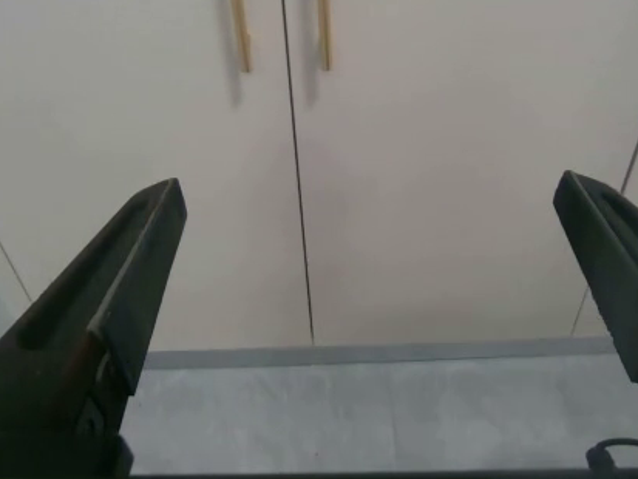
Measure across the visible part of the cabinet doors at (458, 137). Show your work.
True size ≈ 39.0 cm
Edges: (300, 137), (635, 137)
Apparent size = 635 − 300 = 335 px
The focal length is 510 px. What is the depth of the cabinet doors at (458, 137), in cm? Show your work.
Distance from the camera = focal length × true size ÷ apparent size = 510 × 39.0 ÷ 335 = 59.4 cm
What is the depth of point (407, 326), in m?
0.770
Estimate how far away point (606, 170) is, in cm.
60.9
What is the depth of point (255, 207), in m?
0.634
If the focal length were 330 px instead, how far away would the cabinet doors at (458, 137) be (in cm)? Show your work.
Distance from the camera = focal length × true size ÷ apparent size = 330 × 39.0 ÷ 335 = 38.4 cm
